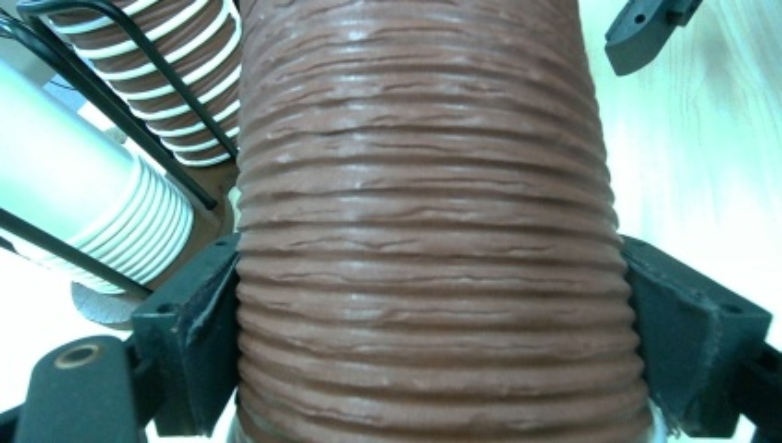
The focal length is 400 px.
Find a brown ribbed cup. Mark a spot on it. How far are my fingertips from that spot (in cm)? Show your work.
Where the fingertips would meet: at (424, 248), depth: about 11.4 cm
Brown ribbed cup: at (436, 312), depth: about 5.0 cm
Forward = object depth - fingertip depth = 5.0 - 11.4 = -6.4 cm
Right of the fingertips: about -0.4 cm
Down from the fingertips: about 0.4 cm
Distance = sqrt(forward^2 + right^2 + down^2) = sqrt((-6.4)^2 + (-0.4)^2 + 0.4^2) = 6.4 cm
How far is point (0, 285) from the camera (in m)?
0.282
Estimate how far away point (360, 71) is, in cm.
5.9
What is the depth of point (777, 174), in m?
0.184
